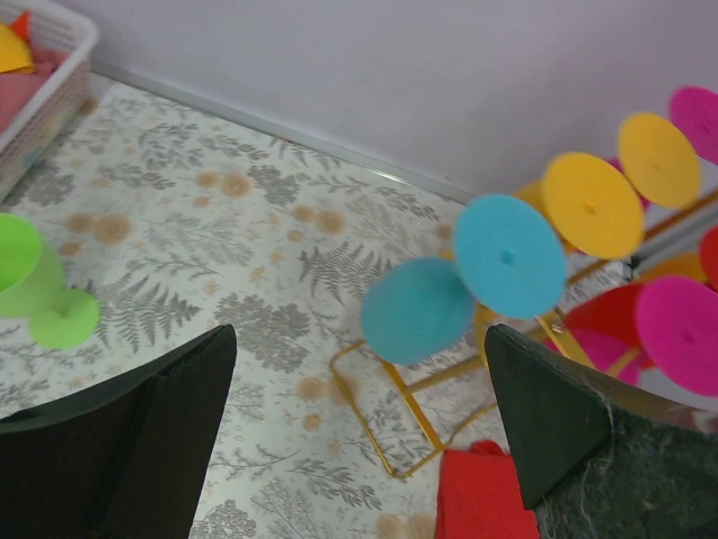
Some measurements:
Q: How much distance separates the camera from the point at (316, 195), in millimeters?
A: I'd estimate 656 mm.
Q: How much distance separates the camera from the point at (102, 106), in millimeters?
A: I'd estimate 650 mm.
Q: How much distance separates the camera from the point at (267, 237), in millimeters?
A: I'd estimate 613 mm.
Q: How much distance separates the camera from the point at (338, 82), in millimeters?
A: I'd estimate 606 mm.
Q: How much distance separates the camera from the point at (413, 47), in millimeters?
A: I'd estimate 531 mm.
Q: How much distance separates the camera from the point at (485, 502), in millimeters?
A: I'd estimate 498 mm.
